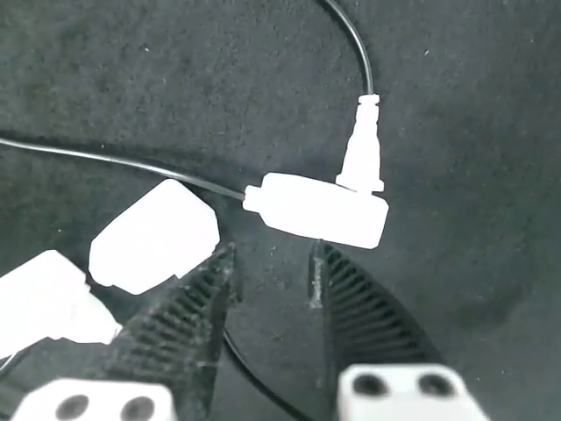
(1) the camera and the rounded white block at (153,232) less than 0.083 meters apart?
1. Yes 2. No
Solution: 2
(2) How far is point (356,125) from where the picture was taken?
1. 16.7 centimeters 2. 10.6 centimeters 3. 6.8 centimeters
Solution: 1
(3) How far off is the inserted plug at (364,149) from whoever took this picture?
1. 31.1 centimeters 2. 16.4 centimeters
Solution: 2
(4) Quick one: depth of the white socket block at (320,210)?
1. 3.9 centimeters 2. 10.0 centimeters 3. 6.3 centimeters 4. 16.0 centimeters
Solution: 4
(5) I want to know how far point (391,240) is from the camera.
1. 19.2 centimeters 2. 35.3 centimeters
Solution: 1
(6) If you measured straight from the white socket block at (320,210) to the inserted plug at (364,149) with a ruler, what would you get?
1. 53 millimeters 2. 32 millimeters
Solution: 2
